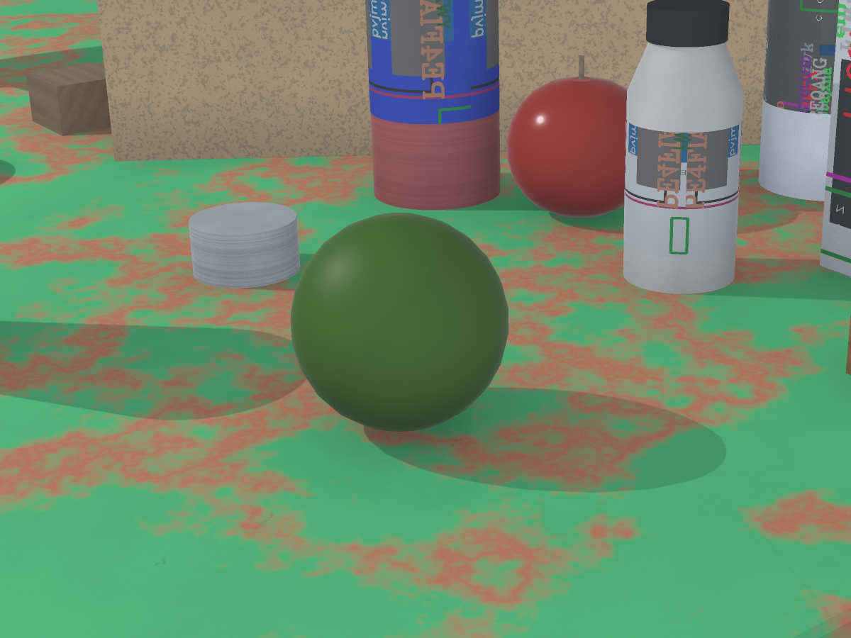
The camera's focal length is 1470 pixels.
- Which is further into the scene, the bottle near 683,152 or the block near 69,99?
- the block
- Range to the ball near 399,322?
- 415 mm
- Please tell me the depth of the cylinder near 245,244 as seen from the camera.
- 572 mm
- does the camera sit more than 300 mm from the point at 112,563
Yes or no?
- yes
- depth of the point at 661,178
- 544 mm
- Depth to the point at 249,441, please.
- 450 mm
